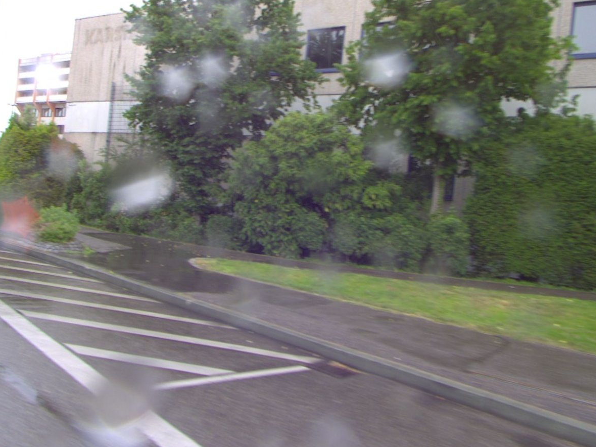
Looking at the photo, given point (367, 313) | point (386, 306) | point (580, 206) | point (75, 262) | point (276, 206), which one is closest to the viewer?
point (367, 313)

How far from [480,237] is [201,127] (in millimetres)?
10591

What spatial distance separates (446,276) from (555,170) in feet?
12.1

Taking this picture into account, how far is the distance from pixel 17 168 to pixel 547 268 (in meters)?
14.4

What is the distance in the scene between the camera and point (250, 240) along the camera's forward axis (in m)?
16.9

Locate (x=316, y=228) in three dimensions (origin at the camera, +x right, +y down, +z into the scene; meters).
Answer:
(0.55, 0.13, 15.47)

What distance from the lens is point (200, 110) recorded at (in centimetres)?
1692

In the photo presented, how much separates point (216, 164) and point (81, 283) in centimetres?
1064

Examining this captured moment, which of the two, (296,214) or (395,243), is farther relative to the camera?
(296,214)

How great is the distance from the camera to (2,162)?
14326 mm

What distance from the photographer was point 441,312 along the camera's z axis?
30.4 feet

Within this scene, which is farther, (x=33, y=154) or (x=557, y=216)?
(x=33, y=154)

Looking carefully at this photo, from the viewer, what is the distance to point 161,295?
8.27 meters

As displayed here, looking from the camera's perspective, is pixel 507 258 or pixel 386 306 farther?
pixel 507 258

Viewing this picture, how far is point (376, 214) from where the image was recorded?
15.3m

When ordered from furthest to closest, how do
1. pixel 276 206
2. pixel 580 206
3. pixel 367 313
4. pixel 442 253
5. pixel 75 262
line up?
pixel 276 206 > pixel 442 253 > pixel 580 206 > pixel 75 262 > pixel 367 313

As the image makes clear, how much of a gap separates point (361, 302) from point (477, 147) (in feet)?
21.3

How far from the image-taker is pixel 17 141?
14.0m

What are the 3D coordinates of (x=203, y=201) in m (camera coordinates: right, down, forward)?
(-3.59, -0.81, 18.72)

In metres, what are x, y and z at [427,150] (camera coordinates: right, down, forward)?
(3.63, -1.97, 14.51)

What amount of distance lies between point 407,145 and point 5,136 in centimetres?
1194

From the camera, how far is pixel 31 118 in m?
14.3

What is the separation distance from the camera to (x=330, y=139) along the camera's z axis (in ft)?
47.3
